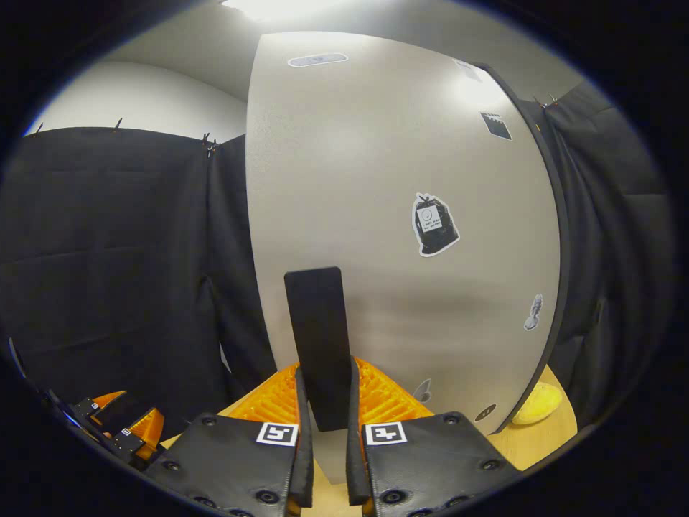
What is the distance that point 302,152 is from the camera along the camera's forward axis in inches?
5.92

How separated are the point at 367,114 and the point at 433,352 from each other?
0.216 meters

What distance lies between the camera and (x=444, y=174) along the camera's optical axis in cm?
15.0

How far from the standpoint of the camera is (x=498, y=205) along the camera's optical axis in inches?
5.91

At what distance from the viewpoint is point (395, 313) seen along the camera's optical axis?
15.3 centimetres

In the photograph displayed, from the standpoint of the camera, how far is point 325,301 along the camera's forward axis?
0.124m

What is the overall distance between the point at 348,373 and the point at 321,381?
0.059 ft

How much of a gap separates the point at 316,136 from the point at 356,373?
0.184 metres

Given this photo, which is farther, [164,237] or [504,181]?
[164,237]

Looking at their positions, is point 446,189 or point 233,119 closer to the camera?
point 446,189

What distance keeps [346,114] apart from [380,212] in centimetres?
9.6

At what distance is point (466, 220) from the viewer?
152 mm

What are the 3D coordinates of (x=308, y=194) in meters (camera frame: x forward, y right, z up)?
(0.152, -0.024, 0.050)

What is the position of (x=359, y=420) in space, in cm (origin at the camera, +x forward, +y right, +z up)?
(7.6, 0.8, -7.9)

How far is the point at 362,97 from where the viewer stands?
0.480 ft

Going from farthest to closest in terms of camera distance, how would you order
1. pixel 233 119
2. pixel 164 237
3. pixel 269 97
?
pixel 233 119 → pixel 164 237 → pixel 269 97

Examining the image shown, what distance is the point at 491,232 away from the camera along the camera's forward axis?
15.2cm

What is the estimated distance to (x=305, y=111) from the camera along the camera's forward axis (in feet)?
0.481

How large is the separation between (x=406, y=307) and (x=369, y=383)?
6.6 cm

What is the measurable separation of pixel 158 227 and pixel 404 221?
608mm

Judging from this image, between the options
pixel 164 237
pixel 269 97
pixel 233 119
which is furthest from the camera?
pixel 233 119

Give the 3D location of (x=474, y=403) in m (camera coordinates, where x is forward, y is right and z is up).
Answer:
(0.153, 0.131, -0.158)

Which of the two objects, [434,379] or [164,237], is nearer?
[434,379]
